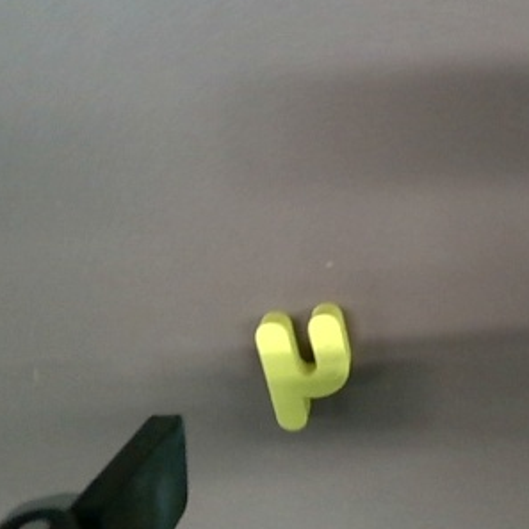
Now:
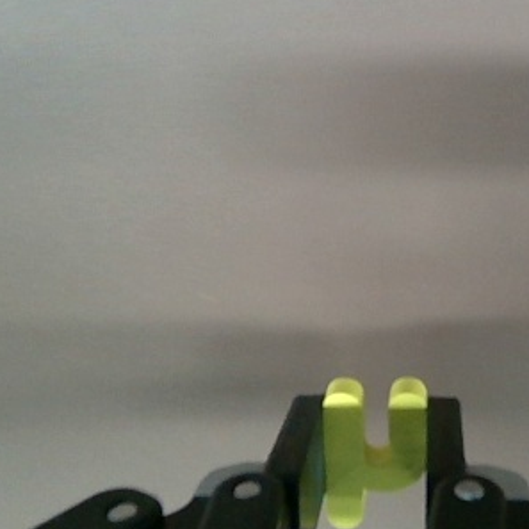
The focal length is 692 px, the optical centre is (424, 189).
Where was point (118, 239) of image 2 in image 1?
[233, 210]
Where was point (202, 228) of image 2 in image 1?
[323, 191]
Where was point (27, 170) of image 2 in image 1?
[134, 141]
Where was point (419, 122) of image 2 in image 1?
out of view
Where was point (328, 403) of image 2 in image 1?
moved
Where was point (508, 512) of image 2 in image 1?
on the gripper
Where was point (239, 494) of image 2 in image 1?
on the gripper
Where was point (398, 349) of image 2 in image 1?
out of view
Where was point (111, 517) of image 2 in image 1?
on the gripper
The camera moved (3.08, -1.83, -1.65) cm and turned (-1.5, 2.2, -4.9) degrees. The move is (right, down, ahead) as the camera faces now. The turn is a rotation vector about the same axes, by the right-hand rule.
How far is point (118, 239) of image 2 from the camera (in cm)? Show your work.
Same point in image 1: (233, 210)
Lens distortion: small
Without the rotation = (233, 210) rotated by (1.5, -2.2, 4.9) degrees = (204, 174)
Parallax in x = 204 − 118 = 86 px
Pixels from centre = 204 − 424 = -220 px
Depth = (focal length × move right − pixels from centre × move ahead) ÷ parallax = (692 × 3.08 − (-220) × (-1.65)) ÷ 86 = (2131.36 − 363) ÷ 86 = 1768.36 ÷ 86 = 20.6 cm
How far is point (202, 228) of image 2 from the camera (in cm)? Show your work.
Same point in image 1: (323, 191)
Lens distortion: small
Without the rotation = (323, 191) rotated by (1.5, -2.2, 4.9) degrees = (297, 163)
Parallax in x = 297 − 202 = 95 px
Pixels from centre = 297 − 424 = -127 px
Depth = (focal length × move right − pixels from centre × move ahead) ÷ parallax = (692 × 3.08 − (-127) × (-1.65)) ÷ 95 = (2131.36 − 209.55) ÷ 95 = 1921.81 ÷ 95 = 20.2 cm
